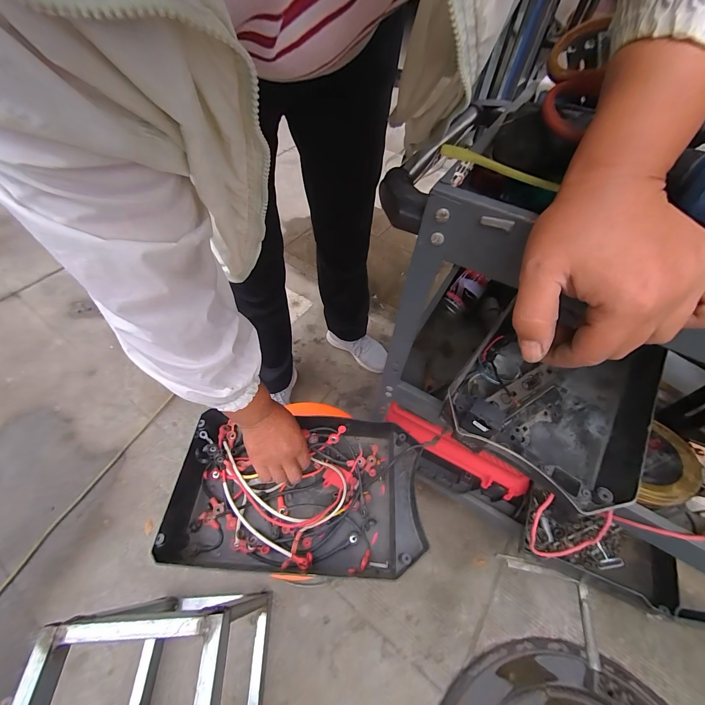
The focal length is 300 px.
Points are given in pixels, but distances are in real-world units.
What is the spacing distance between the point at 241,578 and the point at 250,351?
2.024 ft

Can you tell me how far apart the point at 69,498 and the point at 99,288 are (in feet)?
2.887

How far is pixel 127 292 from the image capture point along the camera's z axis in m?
0.209

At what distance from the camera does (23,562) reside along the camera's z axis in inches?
26.78

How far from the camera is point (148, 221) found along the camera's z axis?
7.48 inches

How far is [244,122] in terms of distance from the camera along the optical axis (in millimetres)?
172

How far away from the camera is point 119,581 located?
0.682 m

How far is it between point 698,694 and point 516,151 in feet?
3.630

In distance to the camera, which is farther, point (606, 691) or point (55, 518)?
point (55, 518)

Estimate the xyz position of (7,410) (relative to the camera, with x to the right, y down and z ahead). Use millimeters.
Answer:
(-1004, 169, 874)

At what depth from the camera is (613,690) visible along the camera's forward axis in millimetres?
608

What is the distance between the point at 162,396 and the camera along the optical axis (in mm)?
910

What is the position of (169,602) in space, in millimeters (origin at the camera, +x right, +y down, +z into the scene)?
(-365, 501, 601)

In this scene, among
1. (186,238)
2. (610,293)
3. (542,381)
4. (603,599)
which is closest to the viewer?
(610,293)

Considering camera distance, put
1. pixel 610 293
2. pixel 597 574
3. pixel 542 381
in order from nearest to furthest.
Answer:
pixel 610 293
pixel 542 381
pixel 597 574

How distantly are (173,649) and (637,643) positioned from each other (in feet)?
3.203

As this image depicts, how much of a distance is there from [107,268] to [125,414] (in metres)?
0.888

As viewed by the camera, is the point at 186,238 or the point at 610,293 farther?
the point at 186,238

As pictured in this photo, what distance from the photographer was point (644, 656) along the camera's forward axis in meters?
0.635

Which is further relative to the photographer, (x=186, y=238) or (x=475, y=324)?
(x=475, y=324)

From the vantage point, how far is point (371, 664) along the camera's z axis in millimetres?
607

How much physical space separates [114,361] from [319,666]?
1043 millimetres

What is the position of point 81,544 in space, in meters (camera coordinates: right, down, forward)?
(-0.633, 0.450, 0.702)
